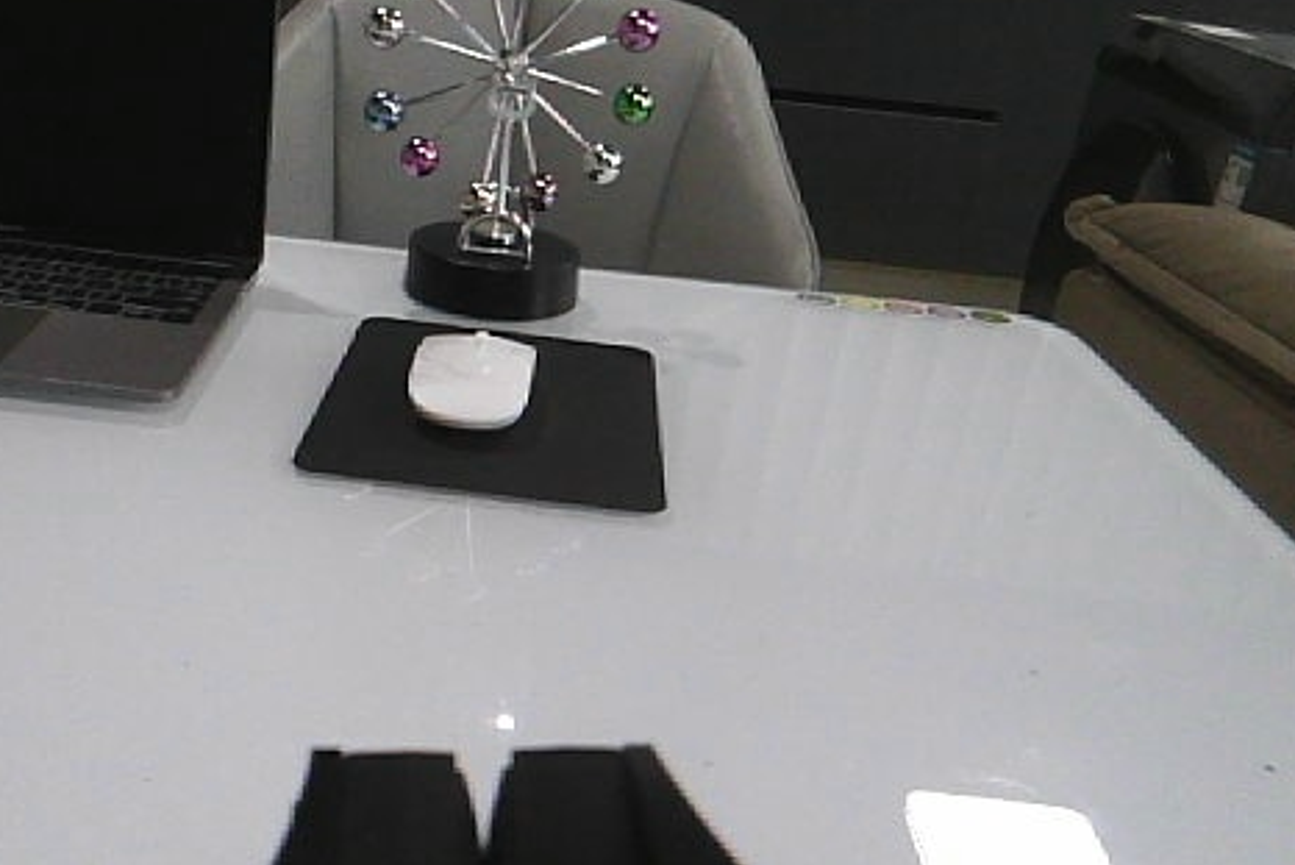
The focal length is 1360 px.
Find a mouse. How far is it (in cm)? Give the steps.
Position in the image: (465, 376)
Edges: (409, 381), (532, 381)
Span in pixels = 532 - 409 = 123 px
True span ~ 5.8 cm
Distance from the camera = focal length * true span / span in pixels = 1360 * 5.8 / 123 = 64.1 cm
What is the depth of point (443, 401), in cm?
62.5
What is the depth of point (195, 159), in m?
0.795
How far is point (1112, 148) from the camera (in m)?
1.969
